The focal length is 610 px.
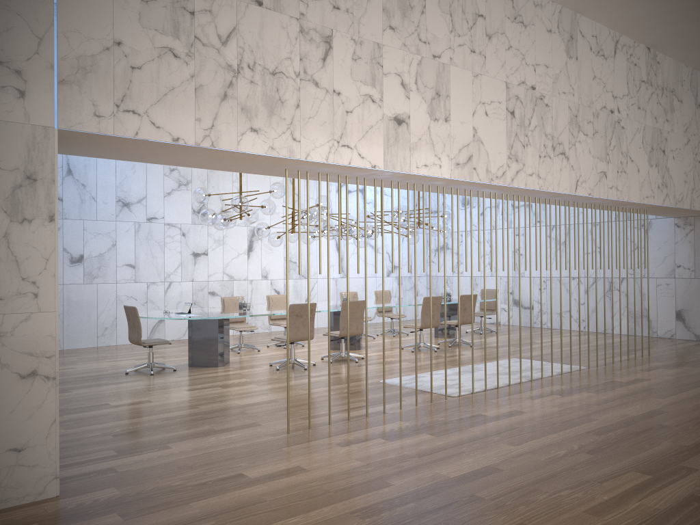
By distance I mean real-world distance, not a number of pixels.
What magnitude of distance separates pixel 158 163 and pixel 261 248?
348 inches

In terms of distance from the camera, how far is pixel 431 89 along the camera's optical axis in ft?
21.2

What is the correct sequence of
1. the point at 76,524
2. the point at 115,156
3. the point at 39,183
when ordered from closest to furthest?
the point at 76,524 < the point at 39,183 < the point at 115,156

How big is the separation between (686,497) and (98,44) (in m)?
5.07

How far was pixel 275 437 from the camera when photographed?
17.9 feet

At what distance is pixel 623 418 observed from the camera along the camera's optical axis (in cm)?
604

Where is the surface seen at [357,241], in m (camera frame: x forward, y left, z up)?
(6.16, -0.08, 0.21)

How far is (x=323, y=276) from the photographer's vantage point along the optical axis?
15504 mm

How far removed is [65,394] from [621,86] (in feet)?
29.0

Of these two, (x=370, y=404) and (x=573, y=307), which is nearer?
(x=370, y=404)

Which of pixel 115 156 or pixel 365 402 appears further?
pixel 365 402

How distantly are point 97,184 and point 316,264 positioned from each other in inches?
219

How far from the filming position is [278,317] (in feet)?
39.5

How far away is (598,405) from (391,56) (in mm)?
4331

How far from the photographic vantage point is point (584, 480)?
433 centimetres

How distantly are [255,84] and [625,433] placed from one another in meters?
4.52

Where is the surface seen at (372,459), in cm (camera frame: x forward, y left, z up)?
(483, -18, -157)

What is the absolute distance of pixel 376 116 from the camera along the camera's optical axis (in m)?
5.97

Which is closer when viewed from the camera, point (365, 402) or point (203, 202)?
point (365, 402)

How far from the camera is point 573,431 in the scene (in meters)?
5.61

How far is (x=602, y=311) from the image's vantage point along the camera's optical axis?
1369cm

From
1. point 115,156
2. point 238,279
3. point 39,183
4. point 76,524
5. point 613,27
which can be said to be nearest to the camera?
point 76,524

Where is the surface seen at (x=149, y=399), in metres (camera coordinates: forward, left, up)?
(7.11, 2.35, -1.61)
